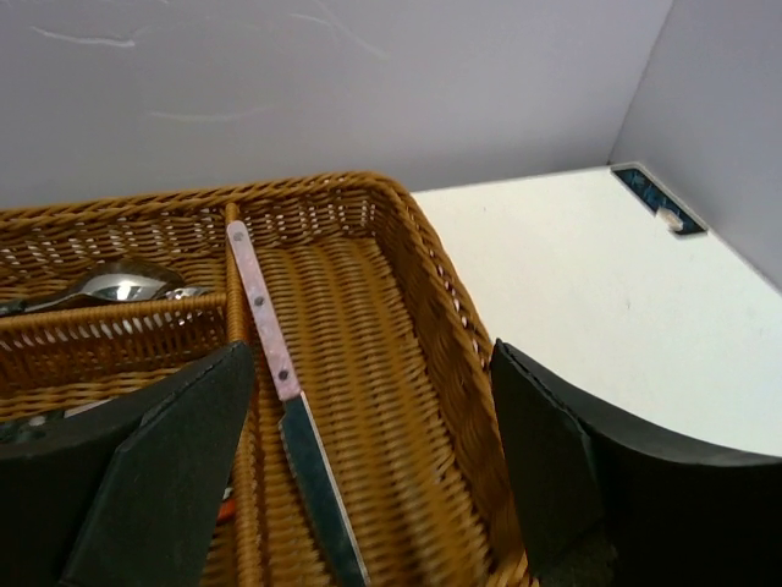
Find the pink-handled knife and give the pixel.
x=271, y=343
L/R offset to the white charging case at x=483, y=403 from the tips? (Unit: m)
Not in frame.
